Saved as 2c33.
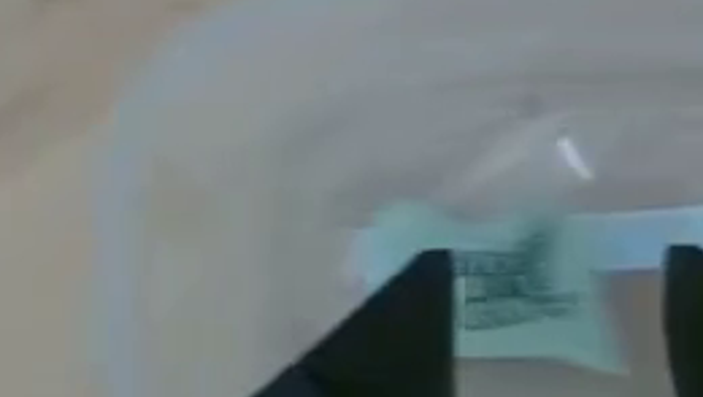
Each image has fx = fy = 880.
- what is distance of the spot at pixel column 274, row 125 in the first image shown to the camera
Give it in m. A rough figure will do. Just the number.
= 0.21
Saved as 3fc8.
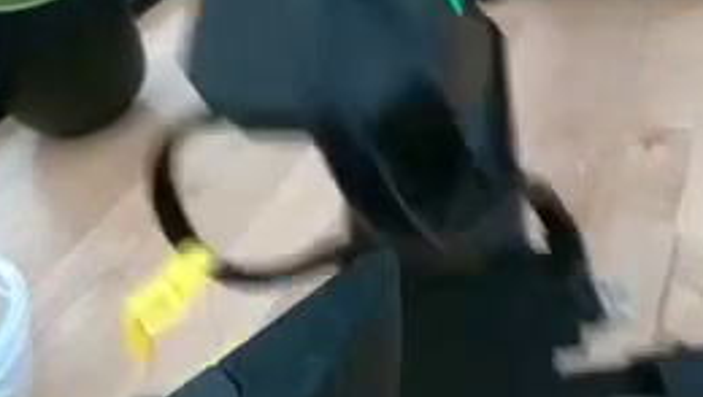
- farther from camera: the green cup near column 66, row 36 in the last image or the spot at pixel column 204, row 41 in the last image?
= green cup near column 66, row 36 in the last image
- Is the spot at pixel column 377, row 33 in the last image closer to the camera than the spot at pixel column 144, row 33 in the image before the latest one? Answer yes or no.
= Yes
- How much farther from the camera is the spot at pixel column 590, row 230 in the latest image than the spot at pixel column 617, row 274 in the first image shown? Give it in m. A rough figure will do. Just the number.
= 0.28
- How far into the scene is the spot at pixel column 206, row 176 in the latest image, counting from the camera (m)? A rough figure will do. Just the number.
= 0.57
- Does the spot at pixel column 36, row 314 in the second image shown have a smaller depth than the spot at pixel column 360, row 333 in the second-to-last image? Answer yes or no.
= No
